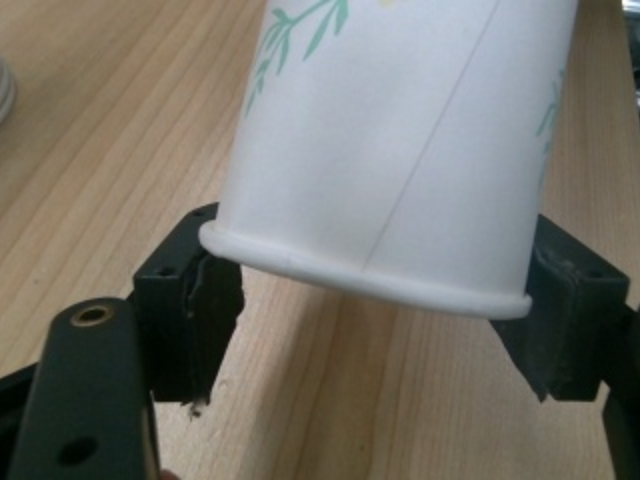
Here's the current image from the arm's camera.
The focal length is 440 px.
Query: I want to know how far the cup at (391,151) is from the camera. Use a full sentence.
Result: The cup at (391,151) has a depth from the camera of 6.1 cm.
Query: I want to know how far the spot at pixel (315,187) is from the camera. Use a full sentence.
Result: The spot at pixel (315,187) has a depth from the camera of 6.3 cm.
Query: I want to know how far the spot at pixel (299,107) is from the camera. Use a full sentence.
Result: The spot at pixel (299,107) has a depth from the camera of 6.3 cm.
Query: I want to know how far the spot at pixel (411,161) is from the camera. Use a full sentence.
Result: The spot at pixel (411,161) has a depth from the camera of 6.1 cm.
Query: I want to know how far the spot at pixel (9,193) is from the camera. Use a full sentence.
Result: The spot at pixel (9,193) has a depth from the camera of 16.1 cm.
Query: I want to know how far the spot at pixel (585,429) is from the camera. Use a full sentence.
Result: The spot at pixel (585,429) has a depth from the camera of 12.2 cm.
Query: Of the spot at pixel (211,71) and the spot at pixel (155,325), which has the smaller depth? Use a full sentence.
Result: In the depth comparison of the spot at pixel (211,71) and the spot at pixel (155,325), the closer one is the spot at pixel (155,325).
